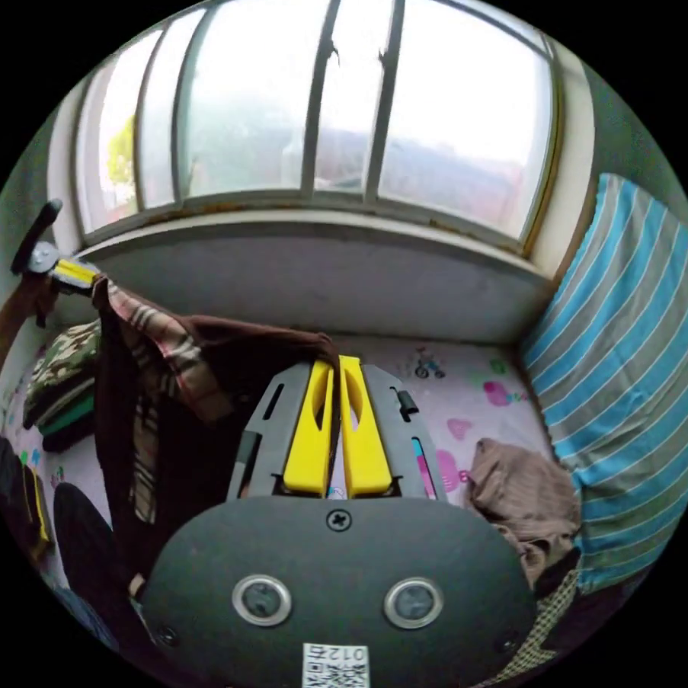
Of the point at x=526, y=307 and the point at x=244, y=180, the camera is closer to the point at x=244, y=180.
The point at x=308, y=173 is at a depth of 0.603 m.
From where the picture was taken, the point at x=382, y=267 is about 0.670 m away.
